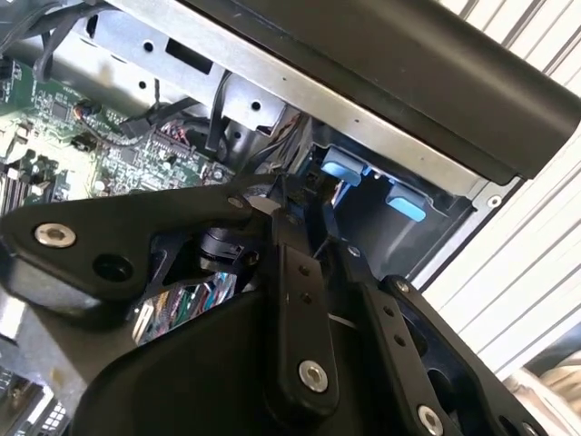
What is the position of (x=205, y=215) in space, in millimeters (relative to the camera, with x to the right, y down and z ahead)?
(-22, 0, 96)

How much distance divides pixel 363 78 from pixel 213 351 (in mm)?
93

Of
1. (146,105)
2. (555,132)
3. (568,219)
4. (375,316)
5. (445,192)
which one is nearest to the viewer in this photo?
(375,316)

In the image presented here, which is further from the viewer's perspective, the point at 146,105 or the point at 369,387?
the point at 146,105

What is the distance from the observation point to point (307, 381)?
6.2 cm

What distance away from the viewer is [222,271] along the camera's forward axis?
0.106 m

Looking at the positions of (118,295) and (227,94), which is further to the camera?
(227,94)

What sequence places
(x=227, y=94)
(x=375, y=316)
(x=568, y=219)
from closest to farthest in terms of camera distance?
1. (x=375, y=316)
2. (x=227, y=94)
3. (x=568, y=219)

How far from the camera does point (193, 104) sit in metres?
0.262

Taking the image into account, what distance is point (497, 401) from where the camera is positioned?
0.268 ft

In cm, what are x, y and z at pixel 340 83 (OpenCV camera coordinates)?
(1.7, -4.4, 11.7)

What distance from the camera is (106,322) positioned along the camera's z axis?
2.58 inches

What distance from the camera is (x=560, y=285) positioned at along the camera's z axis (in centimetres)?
35.2

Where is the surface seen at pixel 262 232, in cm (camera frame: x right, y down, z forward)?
(-0.8, 0.5, 11.1)

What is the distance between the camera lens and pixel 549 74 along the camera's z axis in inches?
10.46

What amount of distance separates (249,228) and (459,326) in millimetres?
356

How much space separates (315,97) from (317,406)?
93 millimetres

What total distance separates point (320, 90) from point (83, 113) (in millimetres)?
220

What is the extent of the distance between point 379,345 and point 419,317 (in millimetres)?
31

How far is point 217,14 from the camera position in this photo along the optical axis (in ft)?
0.360

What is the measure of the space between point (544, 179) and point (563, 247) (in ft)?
0.253

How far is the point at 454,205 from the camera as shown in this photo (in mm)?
148
